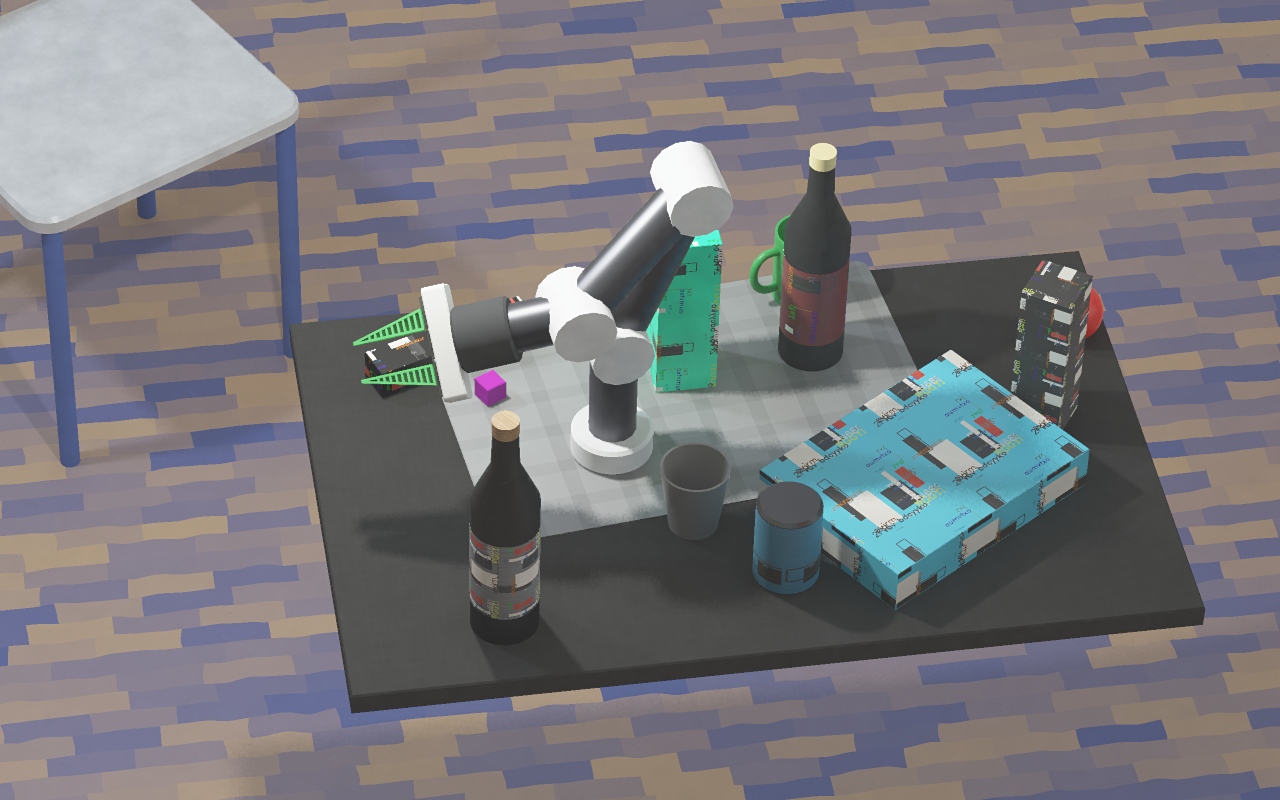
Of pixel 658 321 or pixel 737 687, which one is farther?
pixel 737 687

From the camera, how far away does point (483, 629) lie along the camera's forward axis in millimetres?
5075

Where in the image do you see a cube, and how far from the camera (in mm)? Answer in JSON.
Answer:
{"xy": [490, 388], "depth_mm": 5340}

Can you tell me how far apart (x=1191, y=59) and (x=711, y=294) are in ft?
7.06

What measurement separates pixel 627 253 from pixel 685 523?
0.33m

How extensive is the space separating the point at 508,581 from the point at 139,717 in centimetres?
130.2

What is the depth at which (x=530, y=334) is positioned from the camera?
5.06 m

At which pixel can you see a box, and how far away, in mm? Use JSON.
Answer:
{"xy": [930, 476], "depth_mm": 5210}

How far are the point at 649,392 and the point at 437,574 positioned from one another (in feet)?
1.25

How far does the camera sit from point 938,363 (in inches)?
210.50

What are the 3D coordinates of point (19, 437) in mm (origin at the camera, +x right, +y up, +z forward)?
(-874, -53, 6572)

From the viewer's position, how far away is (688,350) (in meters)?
5.34

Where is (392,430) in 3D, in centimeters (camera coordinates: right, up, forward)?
(-28.3, -3.5, 532.6)

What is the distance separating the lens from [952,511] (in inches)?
203.54

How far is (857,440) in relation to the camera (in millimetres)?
5250

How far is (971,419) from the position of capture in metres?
5.28

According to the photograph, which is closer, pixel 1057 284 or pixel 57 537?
pixel 1057 284

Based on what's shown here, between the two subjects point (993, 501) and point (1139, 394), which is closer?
point (993, 501)

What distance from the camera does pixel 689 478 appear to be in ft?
17.12
